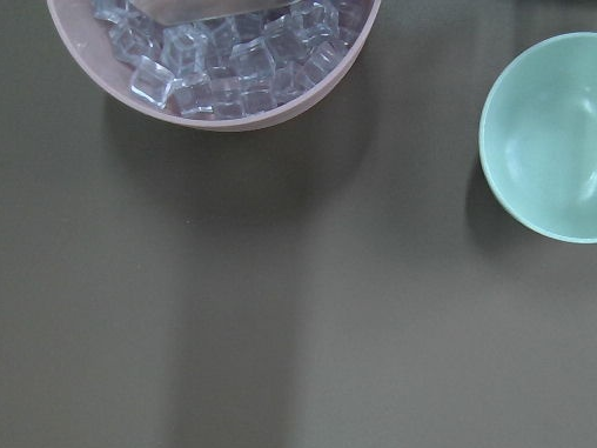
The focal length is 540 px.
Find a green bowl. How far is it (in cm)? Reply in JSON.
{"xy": [587, 138], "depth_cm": 39.7}
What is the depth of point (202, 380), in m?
0.40
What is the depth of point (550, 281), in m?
0.41
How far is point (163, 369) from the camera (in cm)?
40.4
